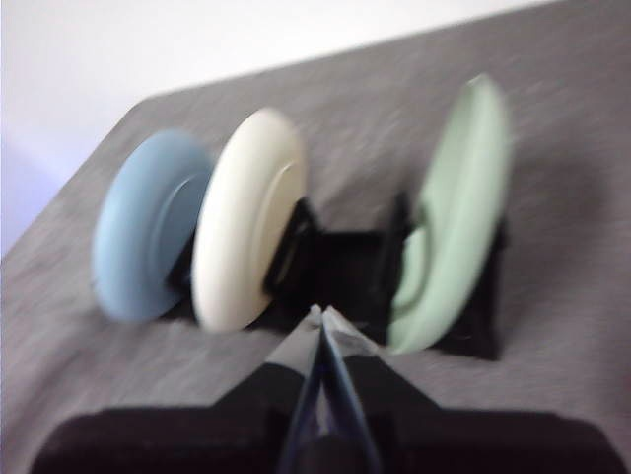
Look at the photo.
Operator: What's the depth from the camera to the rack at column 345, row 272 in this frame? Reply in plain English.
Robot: Roughly 44.6 centimeters from the viewpoint.
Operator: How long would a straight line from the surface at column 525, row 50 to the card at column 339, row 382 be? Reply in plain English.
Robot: The camera can't see the card from here.
